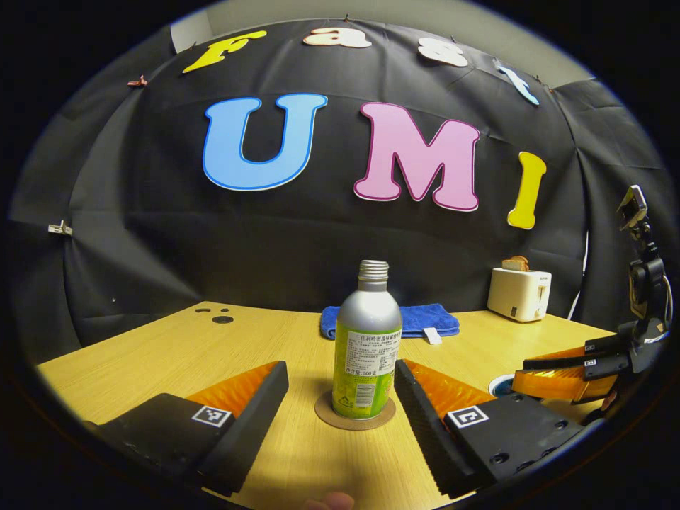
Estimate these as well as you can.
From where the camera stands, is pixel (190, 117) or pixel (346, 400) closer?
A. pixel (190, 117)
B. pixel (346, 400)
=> B. pixel (346, 400)
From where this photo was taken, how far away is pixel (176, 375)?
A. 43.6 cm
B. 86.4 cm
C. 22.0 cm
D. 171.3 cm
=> C. 22.0 cm
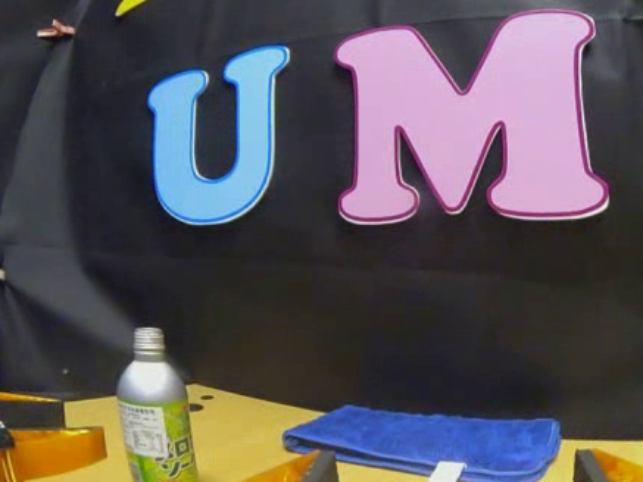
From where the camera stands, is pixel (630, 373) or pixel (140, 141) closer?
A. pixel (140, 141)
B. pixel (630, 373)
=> B. pixel (630, 373)
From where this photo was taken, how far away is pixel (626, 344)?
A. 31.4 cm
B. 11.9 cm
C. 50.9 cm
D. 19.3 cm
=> C. 50.9 cm
